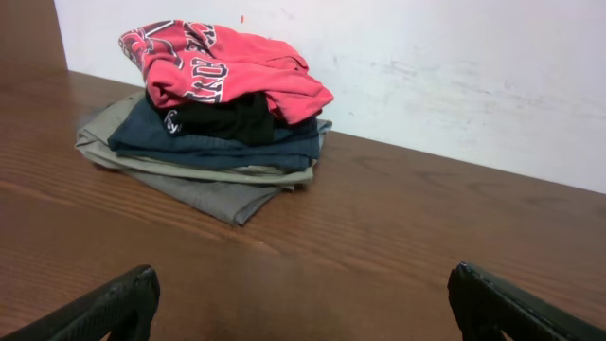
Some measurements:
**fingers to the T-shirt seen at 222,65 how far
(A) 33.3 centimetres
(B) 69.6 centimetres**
(A)

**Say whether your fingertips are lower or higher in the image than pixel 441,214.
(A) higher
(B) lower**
(B)

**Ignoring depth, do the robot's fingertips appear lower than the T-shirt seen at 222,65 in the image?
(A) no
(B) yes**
(B)

